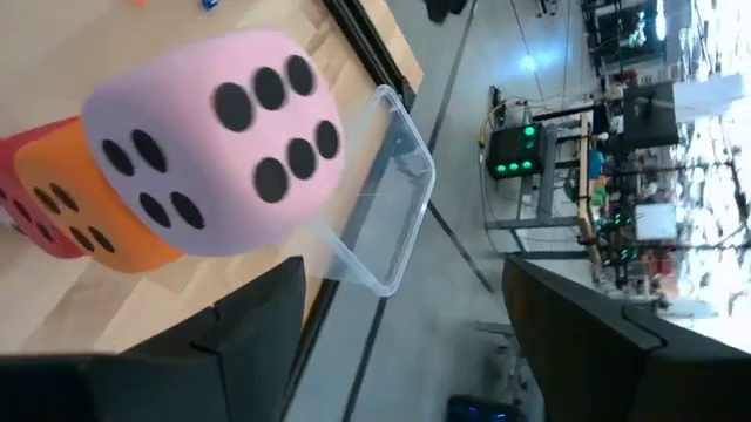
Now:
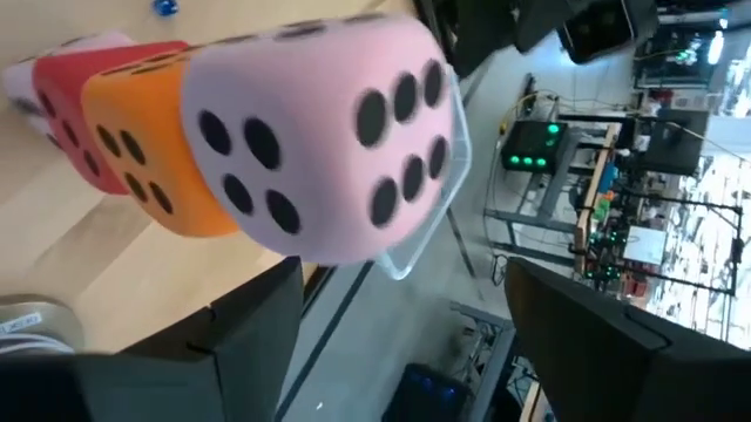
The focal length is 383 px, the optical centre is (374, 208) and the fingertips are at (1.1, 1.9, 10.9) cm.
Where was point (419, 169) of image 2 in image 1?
[309, 150]
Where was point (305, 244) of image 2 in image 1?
[213, 233]
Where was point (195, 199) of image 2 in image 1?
[131, 233]
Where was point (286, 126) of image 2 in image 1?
[157, 127]
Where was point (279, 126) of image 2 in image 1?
[155, 129]
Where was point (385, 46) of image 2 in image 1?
[236, 49]
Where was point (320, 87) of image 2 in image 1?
[178, 88]
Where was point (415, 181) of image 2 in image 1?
[308, 162]
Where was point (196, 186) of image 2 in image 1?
[128, 219]
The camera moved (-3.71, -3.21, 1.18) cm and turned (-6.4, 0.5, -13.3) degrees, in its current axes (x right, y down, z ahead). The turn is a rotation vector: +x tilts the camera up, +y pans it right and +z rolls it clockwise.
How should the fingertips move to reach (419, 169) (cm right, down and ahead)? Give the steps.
Match in image 1: (309, 150)
Lens distortion: small
Corrected for the turn = (309, 150) rotated by (6.4, -0.5, 13.3) degrees = (324, 91)
Disparity in x = 324 − 419 = -95 px
Pixels from centre = 324 − 374 = -50 px
Depth = (focal length × move right − pixels from centre × move ahead) / disparity = (383 × (-3.71) − (-50) × 1.18) / (-95) = (-1420.93 − (-59)) / (-95) = -1361.93 / (-95) = 14.3 cm
Right of the camera = (x − centre x) × depth / focal length = (419 − 374) × 14.3 / 383 = 1.7 cm
Down from the camera = (y − centre y) × depth / focal length = (169 − 208) × 14.3 / 383 = -1.5 cm
From the fingertips = (right, down, depth) − fingertips = (1.7, -1.5, 14.3) − (1.1, 1.9, 10.9) = (0.6, -3.4, 3.4) cm
Between the fingers? no
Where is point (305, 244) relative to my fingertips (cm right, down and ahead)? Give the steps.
Match in image 1: (213, 233)
Lens distortion: small
Corrected for the turn = (213, 233) rotated by (6.4, -0.5, 13.3) degrees = (212, 152)
Disparity in x = 212 − 305 = -93 px
Pixels from centre = 212 − 374 = -162 px
Depth = (focal length × move right − pixels from centre × move ahead) / disparity = (383 × (-3.71) − (-162) × 1.18) / (-93) = (-1420.93 − (-191.16)) / (-93) = -1229.77 / (-93) = 13.2 cm
Right of the camera = (x − centre x) × depth / focal length = (305 − 374) × 13.2 / 383 = -2.4 cm
Down from the camera = (y − centre y) × depth / focal length = (244 − 208) × 13.2 / 383 = 1.2 cm
From the fingertips = (right, down, depth) − fingertips = (-2.4, 1.2, 13.2) − (1.1, 1.9, 10.9) = (-3.5, -0.7, 2.3) cm
Between the fingers? no
